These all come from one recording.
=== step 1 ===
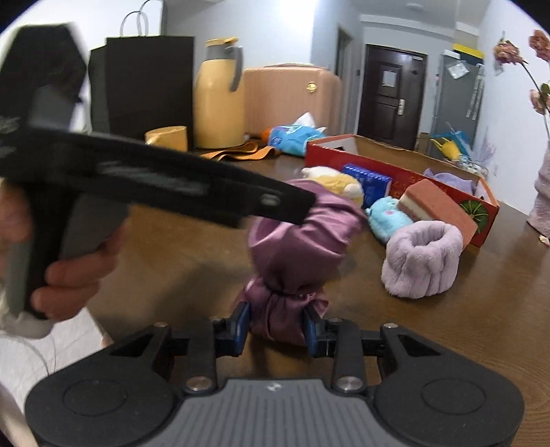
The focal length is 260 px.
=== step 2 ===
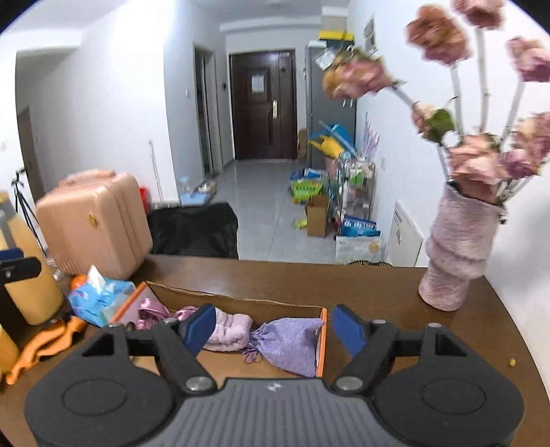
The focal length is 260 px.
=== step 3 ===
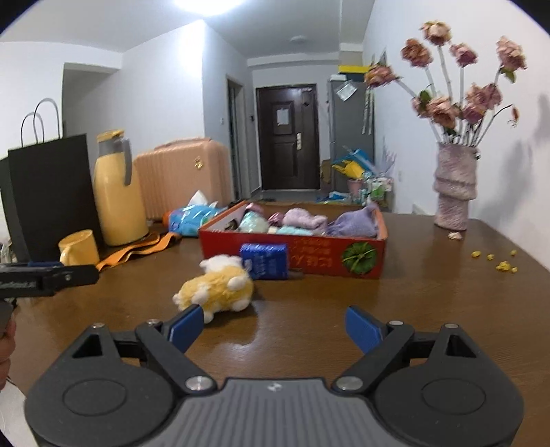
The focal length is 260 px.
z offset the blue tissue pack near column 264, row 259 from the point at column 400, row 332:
323 mm
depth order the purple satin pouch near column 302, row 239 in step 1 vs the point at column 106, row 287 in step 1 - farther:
The point at column 106, row 287 in step 1
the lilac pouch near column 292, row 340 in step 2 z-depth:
333 mm
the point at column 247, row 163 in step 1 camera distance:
523 mm
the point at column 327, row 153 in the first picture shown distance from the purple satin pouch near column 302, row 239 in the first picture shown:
316 mm
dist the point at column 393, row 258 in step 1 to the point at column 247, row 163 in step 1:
404 mm
